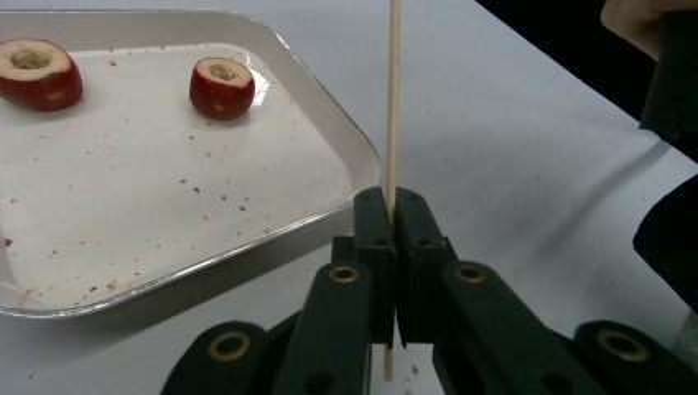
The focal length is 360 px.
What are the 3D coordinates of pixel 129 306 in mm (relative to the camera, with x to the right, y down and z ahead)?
(-73, 36, 117)

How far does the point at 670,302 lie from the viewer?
0.20m

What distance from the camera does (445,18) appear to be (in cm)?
37.0

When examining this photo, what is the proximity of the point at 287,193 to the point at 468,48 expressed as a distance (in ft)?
0.88

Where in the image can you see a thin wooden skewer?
(392, 99)

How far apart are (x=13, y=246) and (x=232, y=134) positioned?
0.09m

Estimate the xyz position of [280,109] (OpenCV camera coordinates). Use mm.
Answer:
(-38, -49, 197)

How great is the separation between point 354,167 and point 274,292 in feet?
0.25

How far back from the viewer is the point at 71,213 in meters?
0.13

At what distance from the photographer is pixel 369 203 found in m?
0.09

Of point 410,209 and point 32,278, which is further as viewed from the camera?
point 32,278

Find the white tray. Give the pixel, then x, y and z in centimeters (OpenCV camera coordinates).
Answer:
(362, 165), at (0.7, -1.6, 17.8)

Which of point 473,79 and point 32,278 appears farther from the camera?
point 473,79

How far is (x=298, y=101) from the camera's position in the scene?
203mm

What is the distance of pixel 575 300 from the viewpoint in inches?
7.13

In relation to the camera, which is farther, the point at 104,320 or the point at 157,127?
the point at 157,127

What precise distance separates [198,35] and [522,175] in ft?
0.72

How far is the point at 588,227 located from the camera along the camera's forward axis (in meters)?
0.22

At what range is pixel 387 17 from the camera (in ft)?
1.07
